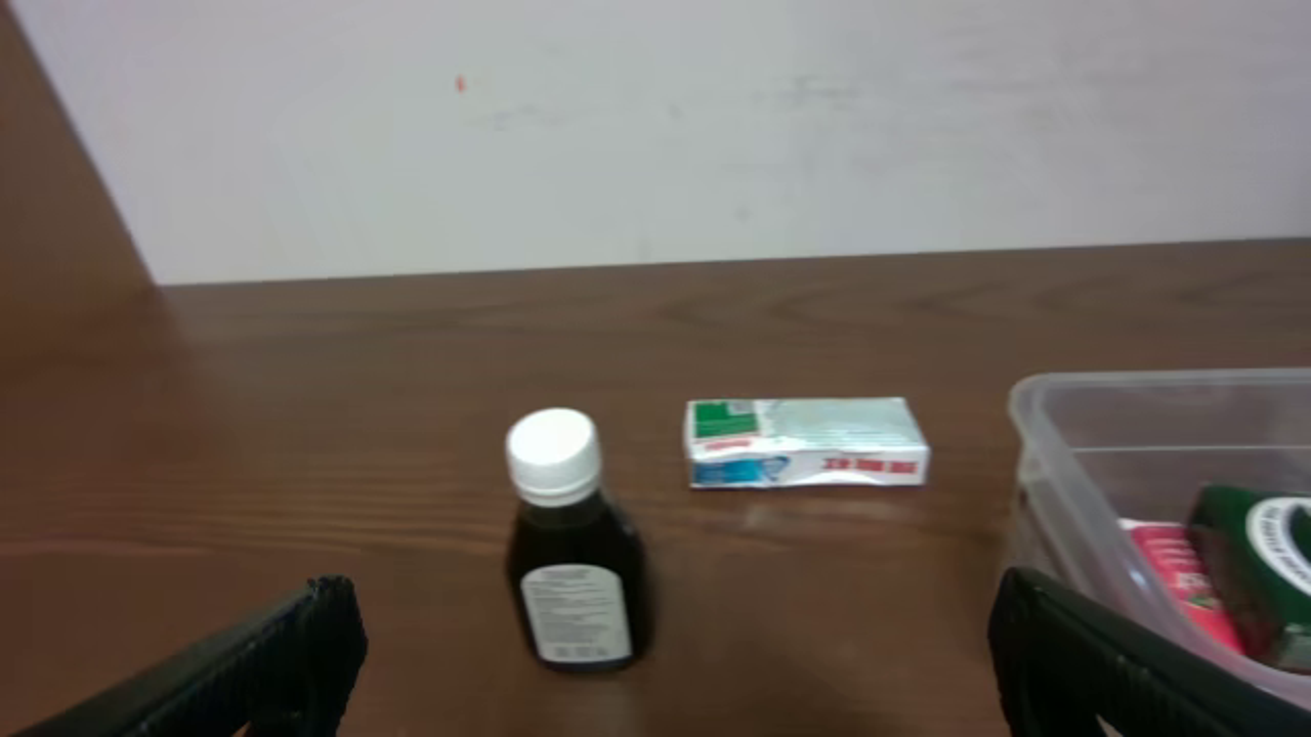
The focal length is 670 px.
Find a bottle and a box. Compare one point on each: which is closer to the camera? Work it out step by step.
Bottle: at (576, 561), depth ≈ 23.1 cm
Box: at (763, 443), depth ≈ 33.6 cm
Compare the depths: 23.1 < 33.6
Answer: bottle
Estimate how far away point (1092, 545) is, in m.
0.183
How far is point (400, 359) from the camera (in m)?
0.492
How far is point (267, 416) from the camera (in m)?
0.440
